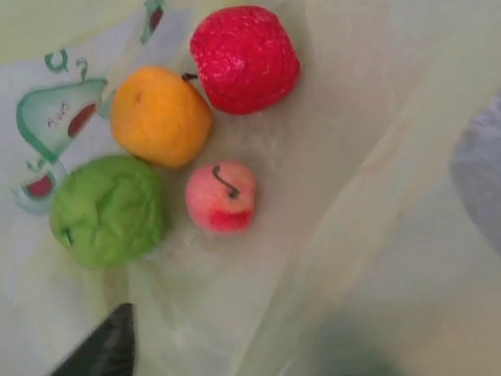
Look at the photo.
(1) Camera's view: is leftward or rightward the way to push the big orange-yellow fruit at (160, 116) so it ends up touching the red fruit at (246, 60)?
Solution: rightward
(2) After releasing the big orange-yellow fruit at (160, 116), which way in the camera image should the wrist move to get to the red fruit at (246, 60), left or right?
Solution: right
